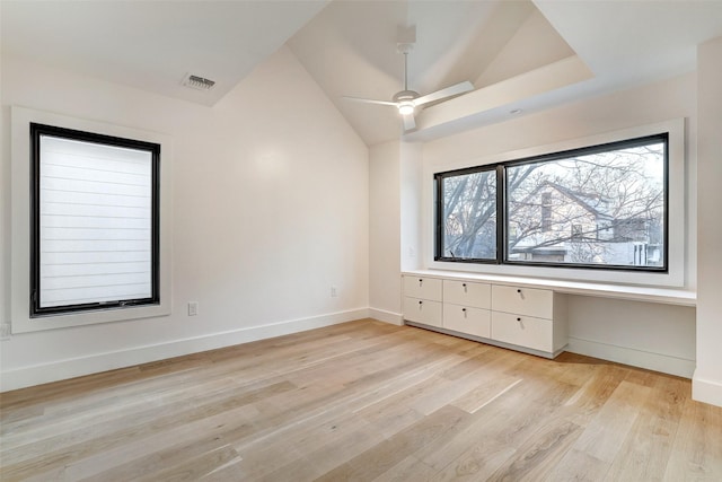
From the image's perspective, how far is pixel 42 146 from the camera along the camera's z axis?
269cm

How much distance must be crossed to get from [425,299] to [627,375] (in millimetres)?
2039

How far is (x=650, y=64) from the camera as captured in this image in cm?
263

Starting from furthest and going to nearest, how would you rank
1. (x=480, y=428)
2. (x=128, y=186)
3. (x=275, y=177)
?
1. (x=275, y=177)
2. (x=128, y=186)
3. (x=480, y=428)

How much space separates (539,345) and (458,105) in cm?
265

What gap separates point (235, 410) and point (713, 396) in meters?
3.25

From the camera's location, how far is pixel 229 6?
2.13 metres

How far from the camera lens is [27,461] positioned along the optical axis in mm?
1740

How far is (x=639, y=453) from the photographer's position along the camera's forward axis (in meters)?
1.80

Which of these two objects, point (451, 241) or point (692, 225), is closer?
point (692, 225)

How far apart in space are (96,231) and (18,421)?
147cm

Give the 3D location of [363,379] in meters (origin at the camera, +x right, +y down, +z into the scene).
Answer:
(0.02, 1.13, 2.75)

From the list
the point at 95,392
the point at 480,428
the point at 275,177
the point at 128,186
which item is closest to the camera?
the point at 480,428

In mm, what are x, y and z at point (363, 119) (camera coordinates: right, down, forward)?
(38, -1625, 4488)

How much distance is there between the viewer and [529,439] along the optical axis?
6.31ft

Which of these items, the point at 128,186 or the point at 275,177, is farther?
the point at 275,177

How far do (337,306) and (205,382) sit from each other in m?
2.12

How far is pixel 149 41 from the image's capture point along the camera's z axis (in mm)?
2402

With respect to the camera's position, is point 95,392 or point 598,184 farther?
point 598,184

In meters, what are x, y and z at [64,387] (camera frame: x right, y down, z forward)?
(-2.27, 1.12, 2.57)

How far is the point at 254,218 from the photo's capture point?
3799mm

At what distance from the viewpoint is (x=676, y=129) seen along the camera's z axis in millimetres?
2775

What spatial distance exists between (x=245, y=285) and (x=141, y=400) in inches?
59.2
